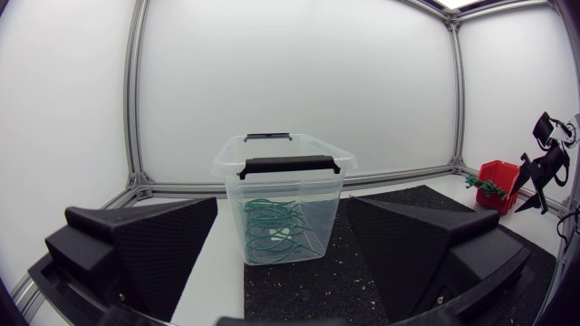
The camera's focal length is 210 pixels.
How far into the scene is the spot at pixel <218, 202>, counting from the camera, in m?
About 0.550 m from the camera.

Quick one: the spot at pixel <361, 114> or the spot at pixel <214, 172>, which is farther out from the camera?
The farther one is the spot at pixel <361, 114>.

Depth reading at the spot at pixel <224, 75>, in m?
The spot at pixel <224, 75> sits about 0.574 m away.

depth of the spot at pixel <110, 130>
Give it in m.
The depth is 0.431 m.

